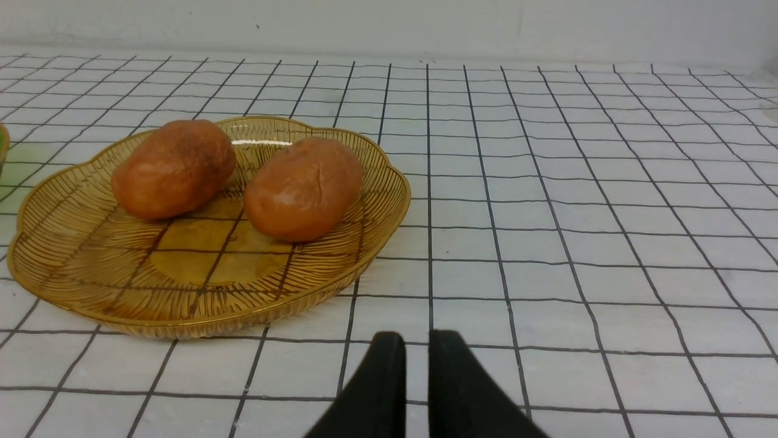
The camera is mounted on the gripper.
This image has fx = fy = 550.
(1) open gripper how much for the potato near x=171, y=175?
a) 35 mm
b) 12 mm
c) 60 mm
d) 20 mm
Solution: c
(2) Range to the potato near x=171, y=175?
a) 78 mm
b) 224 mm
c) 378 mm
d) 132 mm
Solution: c
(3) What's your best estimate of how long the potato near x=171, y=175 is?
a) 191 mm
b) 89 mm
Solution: b
